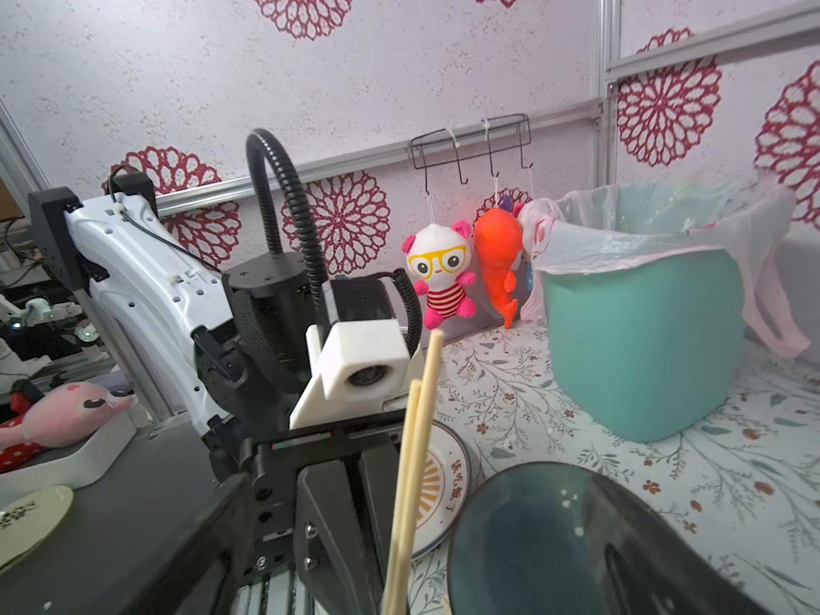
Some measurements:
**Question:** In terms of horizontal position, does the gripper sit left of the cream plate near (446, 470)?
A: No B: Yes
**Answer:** B: Yes

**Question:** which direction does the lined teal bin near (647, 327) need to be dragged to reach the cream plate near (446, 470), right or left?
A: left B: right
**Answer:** A: left

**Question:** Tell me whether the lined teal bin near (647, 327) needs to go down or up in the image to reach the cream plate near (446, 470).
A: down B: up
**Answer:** A: down

